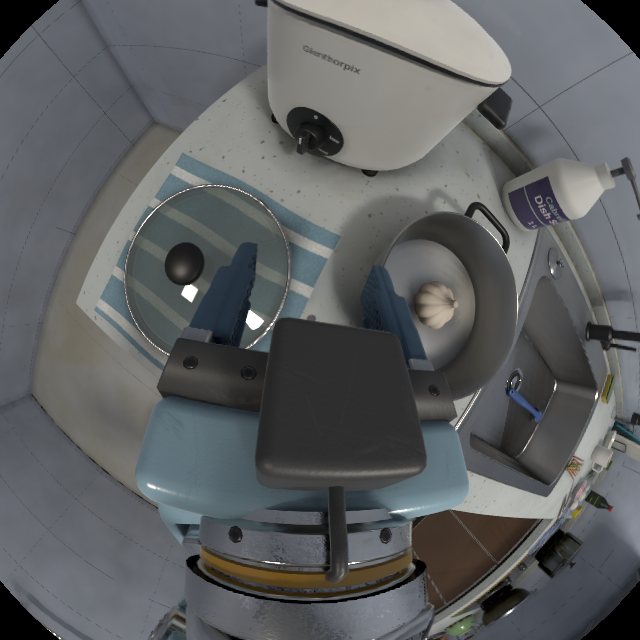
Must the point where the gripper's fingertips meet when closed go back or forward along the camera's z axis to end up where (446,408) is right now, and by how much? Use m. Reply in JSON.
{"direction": "back", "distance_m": 0.083}

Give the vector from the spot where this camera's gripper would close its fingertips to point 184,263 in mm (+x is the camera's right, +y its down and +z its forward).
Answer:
(-119, -21, 45)

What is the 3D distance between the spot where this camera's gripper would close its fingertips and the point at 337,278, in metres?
0.128

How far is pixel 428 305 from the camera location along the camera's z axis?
0.261 metres

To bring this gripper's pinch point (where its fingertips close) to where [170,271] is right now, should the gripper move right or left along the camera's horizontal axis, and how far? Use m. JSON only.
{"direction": "left", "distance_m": 0.134}

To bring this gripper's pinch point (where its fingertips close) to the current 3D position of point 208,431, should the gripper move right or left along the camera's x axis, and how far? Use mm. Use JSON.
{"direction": "left", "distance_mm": 22}

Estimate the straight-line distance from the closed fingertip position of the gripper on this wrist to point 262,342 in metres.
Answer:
0.141

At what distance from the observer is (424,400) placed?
0.073 m

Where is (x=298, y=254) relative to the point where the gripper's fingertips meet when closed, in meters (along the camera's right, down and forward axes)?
(-0.019, -0.043, 0.116)

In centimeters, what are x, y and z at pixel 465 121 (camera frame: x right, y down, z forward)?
(26.4, -36.0, 29.3)

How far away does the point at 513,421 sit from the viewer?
1.909 ft

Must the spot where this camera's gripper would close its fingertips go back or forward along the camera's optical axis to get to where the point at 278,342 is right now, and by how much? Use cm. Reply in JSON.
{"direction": "back", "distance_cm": 10.5}

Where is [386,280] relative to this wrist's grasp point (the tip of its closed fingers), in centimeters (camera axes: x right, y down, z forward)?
(4.3, 0.8, -1.6)

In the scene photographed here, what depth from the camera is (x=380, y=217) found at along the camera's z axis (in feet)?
0.930

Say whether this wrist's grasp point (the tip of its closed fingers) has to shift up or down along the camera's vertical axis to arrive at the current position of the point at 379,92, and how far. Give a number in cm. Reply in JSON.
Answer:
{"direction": "up", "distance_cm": 14.6}

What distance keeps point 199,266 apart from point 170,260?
31mm

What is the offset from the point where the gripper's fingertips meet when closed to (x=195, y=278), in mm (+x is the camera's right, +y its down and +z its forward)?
(-109, -7, 51)

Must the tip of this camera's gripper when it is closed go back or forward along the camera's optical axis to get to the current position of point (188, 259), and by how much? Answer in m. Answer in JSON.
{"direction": "forward", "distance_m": 0.045}

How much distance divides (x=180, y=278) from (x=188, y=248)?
2.9 centimetres
